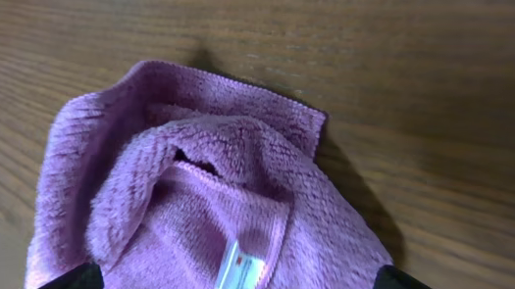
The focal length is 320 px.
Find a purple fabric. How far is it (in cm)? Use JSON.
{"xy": [180, 170], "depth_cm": 14.1}
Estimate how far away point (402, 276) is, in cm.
8.3
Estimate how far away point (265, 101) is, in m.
0.16
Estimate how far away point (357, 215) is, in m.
0.13
